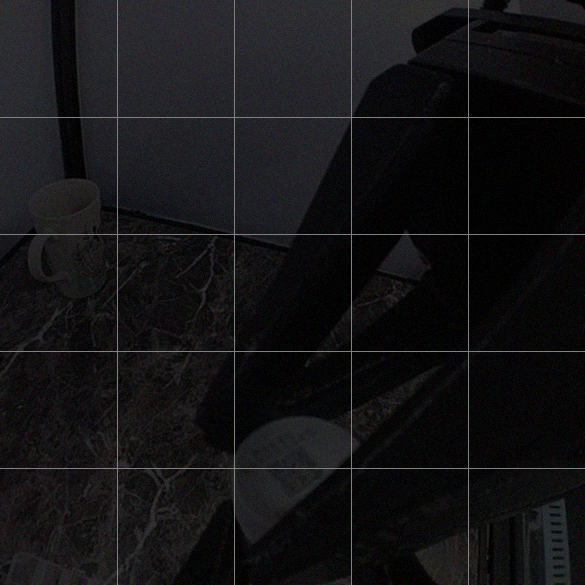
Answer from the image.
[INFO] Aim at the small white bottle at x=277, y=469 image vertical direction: Up
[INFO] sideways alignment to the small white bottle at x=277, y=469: Left 0.2 inches
